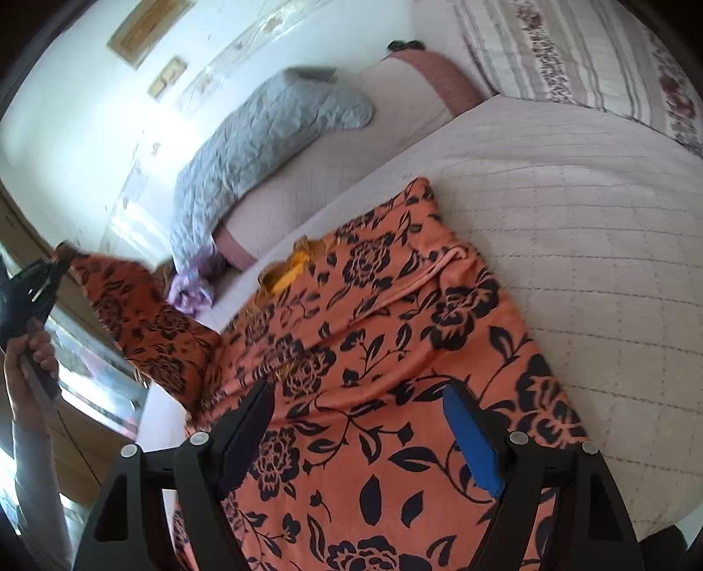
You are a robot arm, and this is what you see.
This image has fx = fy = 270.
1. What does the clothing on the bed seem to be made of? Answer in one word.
Fabric
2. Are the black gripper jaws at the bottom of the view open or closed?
Open
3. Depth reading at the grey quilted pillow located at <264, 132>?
45.3 cm.
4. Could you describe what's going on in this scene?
An orange garment with a black floral print is spread over a pale quilted bed, with one part of it lifted by a hand-held black gripper at the left. Pillows and a small purple cloth lie further back, near a white wall. The black jaws of the camera's own gripper show at the bottom of the view.
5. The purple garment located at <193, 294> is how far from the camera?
65.6 cm.
